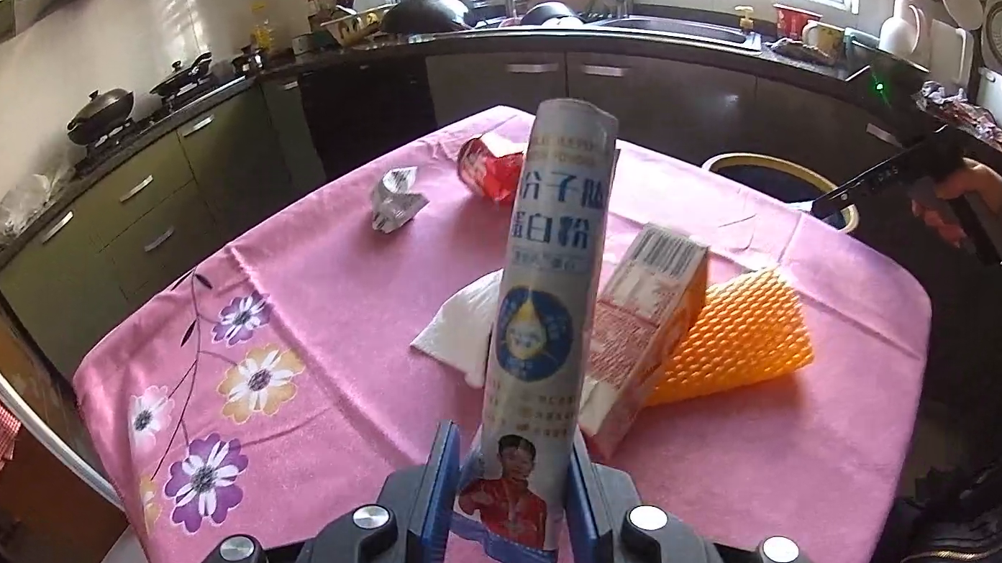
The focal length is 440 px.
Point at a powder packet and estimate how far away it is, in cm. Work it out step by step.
Location: (508, 506)
Opposite edges: (493, 330), (588, 344)
Size in the image = √((588 - 493)² + (344 - 330)²) = 96 px
Physical size ≈ 2.0 cm
Depth = focal length · physical size / size in the image = 440 · 2.0 / 96 = 9.2 cm
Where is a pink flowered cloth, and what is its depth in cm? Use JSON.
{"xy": [260, 399], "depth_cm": 26.7}
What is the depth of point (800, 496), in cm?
18.2
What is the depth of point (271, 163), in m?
1.539
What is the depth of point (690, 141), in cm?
81.1
